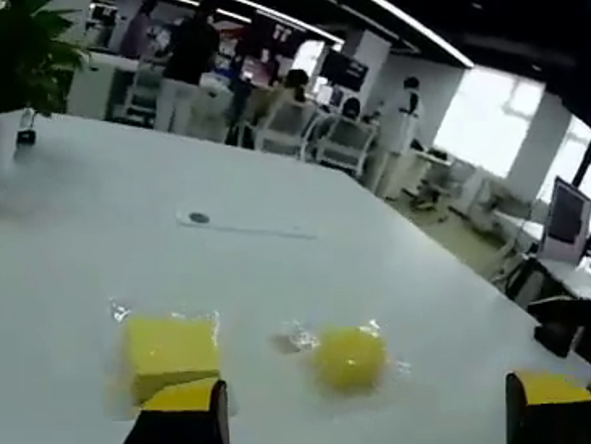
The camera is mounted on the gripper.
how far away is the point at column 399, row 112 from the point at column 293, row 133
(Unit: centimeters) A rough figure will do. 145 cm
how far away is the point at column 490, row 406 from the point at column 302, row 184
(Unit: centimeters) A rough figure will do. 81 cm
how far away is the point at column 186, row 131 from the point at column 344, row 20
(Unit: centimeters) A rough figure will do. 487 cm
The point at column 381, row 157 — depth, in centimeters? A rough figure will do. 373 cm
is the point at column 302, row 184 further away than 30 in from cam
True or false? true
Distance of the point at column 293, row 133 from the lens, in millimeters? 2886 mm
